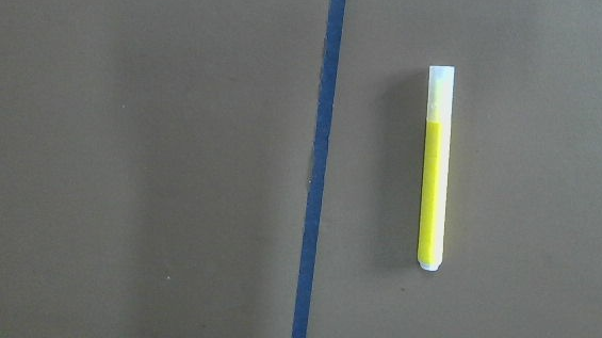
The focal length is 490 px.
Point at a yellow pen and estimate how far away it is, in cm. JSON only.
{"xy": [441, 76], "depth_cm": 31.3}
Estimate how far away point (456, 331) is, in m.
0.333
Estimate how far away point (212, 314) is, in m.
0.335
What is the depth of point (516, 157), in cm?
32.2
